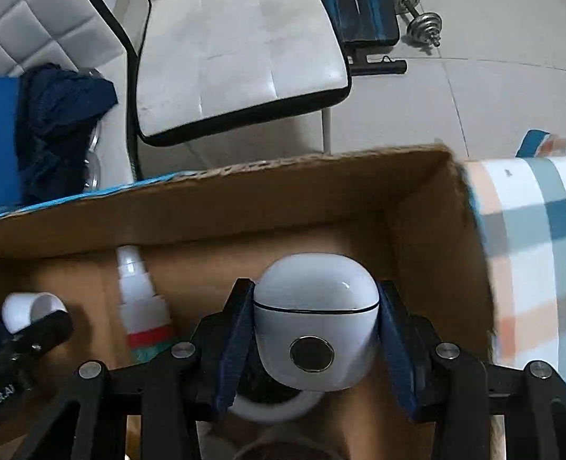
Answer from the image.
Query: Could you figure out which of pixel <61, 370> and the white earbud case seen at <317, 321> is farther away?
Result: Pixel <61, 370>
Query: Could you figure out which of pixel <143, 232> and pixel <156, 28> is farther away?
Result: Pixel <156, 28>
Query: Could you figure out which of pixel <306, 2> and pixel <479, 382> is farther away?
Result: Pixel <306, 2>
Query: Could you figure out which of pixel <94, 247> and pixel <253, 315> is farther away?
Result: Pixel <94, 247>
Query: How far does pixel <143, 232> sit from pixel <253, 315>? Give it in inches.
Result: 3.3 inches
